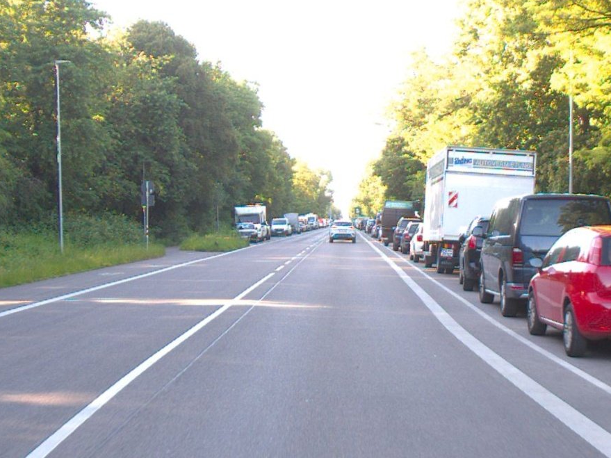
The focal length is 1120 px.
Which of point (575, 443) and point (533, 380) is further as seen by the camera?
point (533, 380)

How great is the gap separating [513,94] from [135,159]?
112ft

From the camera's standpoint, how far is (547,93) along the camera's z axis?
47499 mm

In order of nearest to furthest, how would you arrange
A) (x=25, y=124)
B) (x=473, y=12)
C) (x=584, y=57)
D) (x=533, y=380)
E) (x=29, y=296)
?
(x=533, y=380) → (x=29, y=296) → (x=584, y=57) → (x=473, y=12) → (x=25, y=124)

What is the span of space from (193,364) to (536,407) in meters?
4.00

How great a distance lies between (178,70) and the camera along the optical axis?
77481 mm

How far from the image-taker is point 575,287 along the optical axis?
13105 millimetres

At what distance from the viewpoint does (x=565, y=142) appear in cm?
4489

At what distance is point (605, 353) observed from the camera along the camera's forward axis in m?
13.5

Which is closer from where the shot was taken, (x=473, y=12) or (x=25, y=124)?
(x=473, y=12)

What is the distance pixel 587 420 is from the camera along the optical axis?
8894mm

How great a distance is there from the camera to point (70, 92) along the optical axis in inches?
2230

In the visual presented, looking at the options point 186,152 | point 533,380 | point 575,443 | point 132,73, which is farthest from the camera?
point 186,152

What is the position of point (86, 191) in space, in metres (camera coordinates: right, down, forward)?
(-12.02, -1.97, 61.81)

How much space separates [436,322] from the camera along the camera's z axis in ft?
56.6

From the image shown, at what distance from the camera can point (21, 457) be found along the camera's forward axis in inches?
289

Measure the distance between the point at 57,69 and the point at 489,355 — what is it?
153 ft

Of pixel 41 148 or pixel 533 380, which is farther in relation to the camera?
pixel 41 148

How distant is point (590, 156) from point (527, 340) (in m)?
27.0

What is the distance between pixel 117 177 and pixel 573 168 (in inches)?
1325

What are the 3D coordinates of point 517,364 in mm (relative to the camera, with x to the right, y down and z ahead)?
(2325, 1415, 12293)

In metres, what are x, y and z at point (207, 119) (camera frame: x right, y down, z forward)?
(-6.97, -7.43, 80.01)

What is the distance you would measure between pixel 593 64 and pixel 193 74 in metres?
43.4
